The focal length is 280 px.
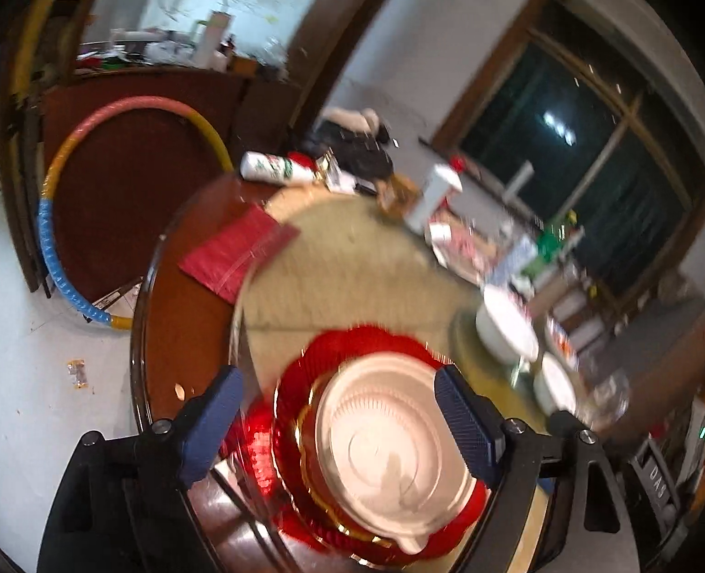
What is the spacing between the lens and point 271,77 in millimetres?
1048

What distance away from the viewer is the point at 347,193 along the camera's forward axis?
24.43 inches

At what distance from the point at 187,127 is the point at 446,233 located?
3.284 ft

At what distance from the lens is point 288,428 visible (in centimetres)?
15.4

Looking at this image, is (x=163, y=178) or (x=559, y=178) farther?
(x=559, y=178)

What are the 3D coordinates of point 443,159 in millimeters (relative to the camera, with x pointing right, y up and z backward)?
(579, 793, -1583)

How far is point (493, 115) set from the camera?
1414 mm

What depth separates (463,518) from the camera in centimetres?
15.4

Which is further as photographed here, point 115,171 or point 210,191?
point 115,171

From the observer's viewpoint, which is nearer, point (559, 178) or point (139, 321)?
point (139, 321)

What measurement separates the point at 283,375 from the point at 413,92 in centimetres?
190.1

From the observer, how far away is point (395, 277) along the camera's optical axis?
47.9cm

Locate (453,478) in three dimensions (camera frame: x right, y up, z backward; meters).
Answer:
(0.083, -0.153, -0.178)

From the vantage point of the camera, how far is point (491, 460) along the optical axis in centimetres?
6.3

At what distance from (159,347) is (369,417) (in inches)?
7.82

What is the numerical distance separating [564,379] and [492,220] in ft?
4.554

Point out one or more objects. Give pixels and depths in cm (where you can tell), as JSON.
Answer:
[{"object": "fallen white bottle", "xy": [279, 167], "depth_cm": 47.6}, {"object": "cream round plate", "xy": [389, 454], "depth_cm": 20.6}, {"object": "red cloth", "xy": [238, 247], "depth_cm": 32.2}, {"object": "coloured hoop", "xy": [50, 247]}]

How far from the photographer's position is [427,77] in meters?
1.393
